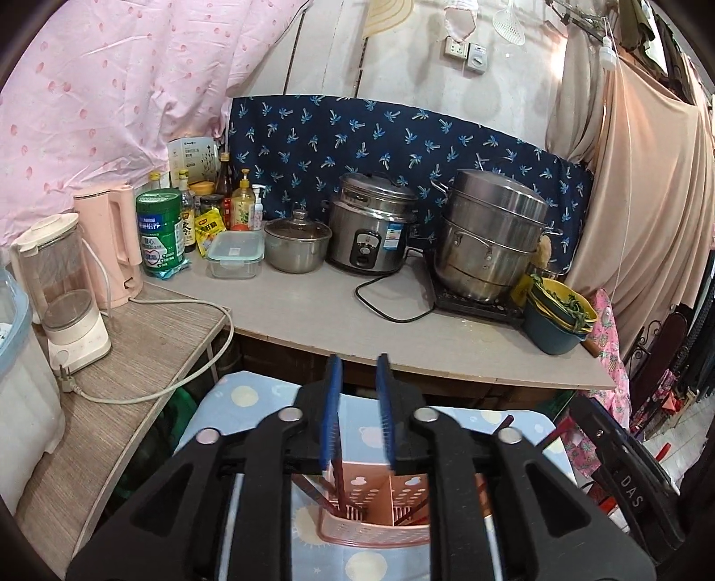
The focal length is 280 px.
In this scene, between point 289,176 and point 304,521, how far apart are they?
1.044 m

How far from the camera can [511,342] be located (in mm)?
640

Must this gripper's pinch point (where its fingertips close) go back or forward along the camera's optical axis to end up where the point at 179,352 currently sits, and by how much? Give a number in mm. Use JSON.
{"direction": "forward", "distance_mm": 244}

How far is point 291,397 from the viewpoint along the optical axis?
0.435 m

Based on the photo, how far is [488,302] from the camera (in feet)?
2.274

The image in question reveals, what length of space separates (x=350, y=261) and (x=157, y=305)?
507mm

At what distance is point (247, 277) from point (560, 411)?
1.088 m

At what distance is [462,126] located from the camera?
78.0 cm

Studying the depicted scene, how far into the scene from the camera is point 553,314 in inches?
22.44

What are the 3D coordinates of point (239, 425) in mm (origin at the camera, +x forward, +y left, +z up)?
(362, 185, -211)

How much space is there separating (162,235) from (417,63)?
41.01 inches

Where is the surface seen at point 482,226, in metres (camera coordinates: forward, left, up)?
(0.602, -0.298, 0.153)

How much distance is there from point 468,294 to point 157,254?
0.808 meters

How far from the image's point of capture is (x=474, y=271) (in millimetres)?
648

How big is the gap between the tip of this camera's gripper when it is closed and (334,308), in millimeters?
500

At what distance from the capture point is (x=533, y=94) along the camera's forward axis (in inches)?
29.60

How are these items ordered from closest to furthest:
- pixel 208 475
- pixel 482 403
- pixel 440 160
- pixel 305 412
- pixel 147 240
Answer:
pixel 208 475 < pixel 305 412 < pixel 147 240 < pixel 482 403 < pixel 440 160

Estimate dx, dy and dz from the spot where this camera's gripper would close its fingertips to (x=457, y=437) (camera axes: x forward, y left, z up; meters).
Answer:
(-0.063, -0.029, -0.008)

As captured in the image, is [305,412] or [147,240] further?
[147,240]

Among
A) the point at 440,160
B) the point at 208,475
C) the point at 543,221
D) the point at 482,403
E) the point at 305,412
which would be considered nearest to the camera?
the point at 208,475

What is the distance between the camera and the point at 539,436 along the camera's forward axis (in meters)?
0.404

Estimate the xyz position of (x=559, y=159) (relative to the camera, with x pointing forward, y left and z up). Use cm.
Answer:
(75.9, -77.4, 50.1)

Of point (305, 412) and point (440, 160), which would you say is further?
point (440, 160)

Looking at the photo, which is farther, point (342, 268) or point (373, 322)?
point (342, 268)

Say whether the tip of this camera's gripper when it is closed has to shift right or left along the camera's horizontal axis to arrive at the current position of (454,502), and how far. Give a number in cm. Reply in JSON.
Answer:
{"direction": "right", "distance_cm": 2.2}

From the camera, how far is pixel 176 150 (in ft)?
2.196

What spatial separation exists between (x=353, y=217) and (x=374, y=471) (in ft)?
1.999
